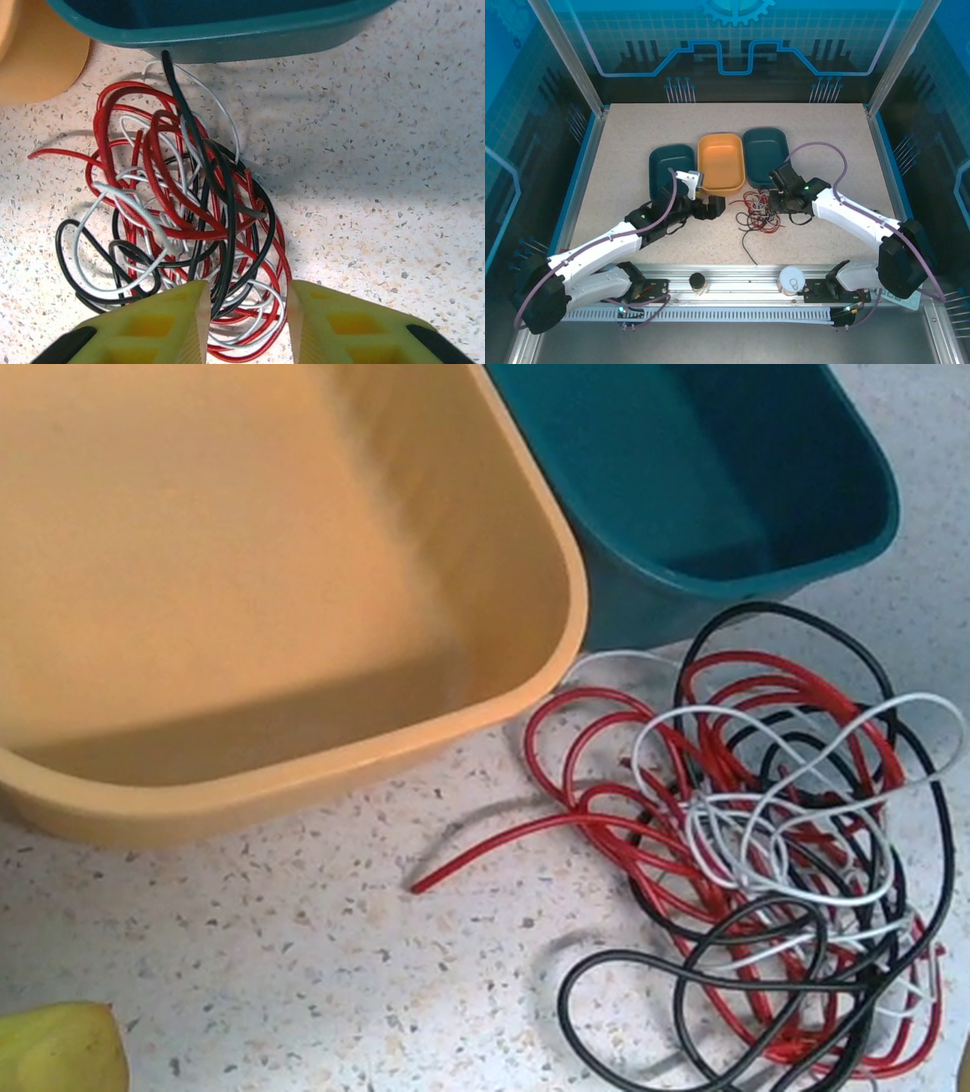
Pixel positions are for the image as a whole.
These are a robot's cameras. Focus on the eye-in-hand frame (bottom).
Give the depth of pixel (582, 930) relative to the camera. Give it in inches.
10.2 inches
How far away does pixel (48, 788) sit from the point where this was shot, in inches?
6.2 inches
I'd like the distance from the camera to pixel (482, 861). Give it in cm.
25.7 centimetres
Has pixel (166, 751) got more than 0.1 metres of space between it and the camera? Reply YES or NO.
YES
